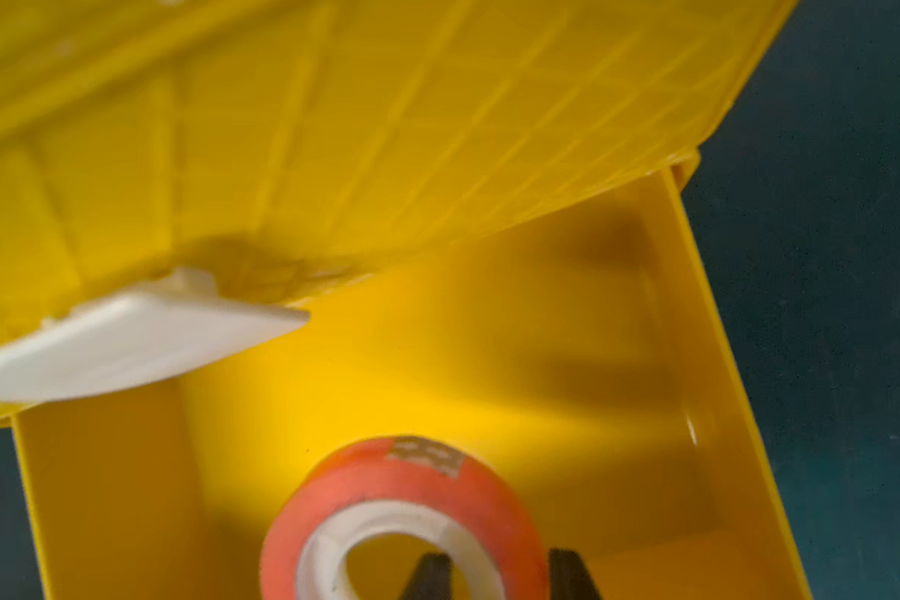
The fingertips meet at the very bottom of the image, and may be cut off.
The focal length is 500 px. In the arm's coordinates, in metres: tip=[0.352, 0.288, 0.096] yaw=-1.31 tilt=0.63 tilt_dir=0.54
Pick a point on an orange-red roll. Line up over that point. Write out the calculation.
Orange-red roll: at (398, 486)
Going straight down, the gripper lands at: (486, 590)
Offset right in the image ≈ -0.012 m
Offset up in the image ≈ 0.020 m
Image right, in the arm's axes = (cos(yaw), sin(yaw)) = (cos(-1.31), sin(-1.31)) = (0.258, -0.966)
Image up, in the arm's axes = (-sin(yaw), cos(yaw)) = (0.966, 0.258)
Move = offset right · image right + offset up · image up = -0.012 · (0.258, -0.966) + 0.020 · (0.966, 0.258) = (0.016, 0.017) m
Goal = tip + move = (0.352, 0.288) + (0.016, 0.017) = (0.368, 0.305) m
Length of the move = √(0.016² + 0.017²) = 0.023 m
Lined up before moving (within 0.02 m)? 0.023 ≥ 0.02, so no
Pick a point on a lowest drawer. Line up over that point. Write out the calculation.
Lowest drawer: at (111, 563)
Going straight down, the gripper lands at: (486, 590)
Offset right in the image ≈ -0.120 m
Offset up in the image ≈ -0.016 m (measured parallel to the ground, though from here the point appears above the landing spot)
Image right, in the arm's axes = (cos(yaw), sin(yaw)) = (cos(-1.31), sin(-1.31)) = (0.258, -0.966)
Image up, in the arm's axes = (-sin(yaw), cos(yaw)) = (0.966, 0.258)
Move = offset right · image right + offset up · image up = -0.120 · (0.258, -0.966) + (-0.016) · (0.966, 0.258) = (-0.046, 0.112) m
Goal = tip + move = (0.352, 0.288) + (-0.046, 0.112) = (0.306, 0.400) m
Length of the move = √((-0.046)² + 0.112²) = 0.121 m
Lined up before moving (within 0.02 m)? 0.121 ≥ 0.02, so no
